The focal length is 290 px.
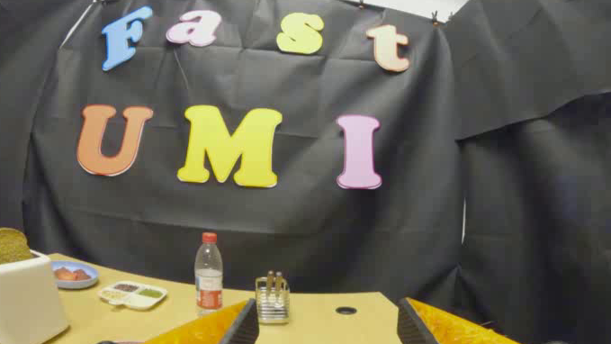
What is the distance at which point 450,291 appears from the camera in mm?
947

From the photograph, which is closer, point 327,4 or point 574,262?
point 574,262

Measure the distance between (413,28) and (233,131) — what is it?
3.183ft

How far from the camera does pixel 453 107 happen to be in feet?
3.474

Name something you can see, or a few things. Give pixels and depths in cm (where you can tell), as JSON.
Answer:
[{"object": "red cap", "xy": [209, 239], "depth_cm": 59.2}, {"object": "blue plate", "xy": [76, 275]}, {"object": "small metal rack", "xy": [272, 298], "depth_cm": 58.8}, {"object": "white divided dish", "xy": [135, 293], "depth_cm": 59.8}, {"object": "white toaster", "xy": [13, 298]}]

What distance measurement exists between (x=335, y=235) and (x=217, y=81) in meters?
0.792

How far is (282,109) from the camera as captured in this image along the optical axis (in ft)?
3.456

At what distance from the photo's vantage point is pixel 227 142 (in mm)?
1009

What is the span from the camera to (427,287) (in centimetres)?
95.8

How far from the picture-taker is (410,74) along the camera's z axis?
3.576 feet

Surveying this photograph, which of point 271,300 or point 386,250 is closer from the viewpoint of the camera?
point 271,300

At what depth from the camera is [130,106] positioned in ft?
3.167

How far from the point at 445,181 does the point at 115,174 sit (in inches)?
49.20

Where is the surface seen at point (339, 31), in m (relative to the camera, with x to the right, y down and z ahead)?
(0.131, -0.701, 1.122)

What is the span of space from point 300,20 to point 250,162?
742mm

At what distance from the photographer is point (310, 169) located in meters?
1.027

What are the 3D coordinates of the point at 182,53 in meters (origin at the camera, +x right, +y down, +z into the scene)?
(-0.523, -0.551, 1.024)

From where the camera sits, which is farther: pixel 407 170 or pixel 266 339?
pixel 407 170
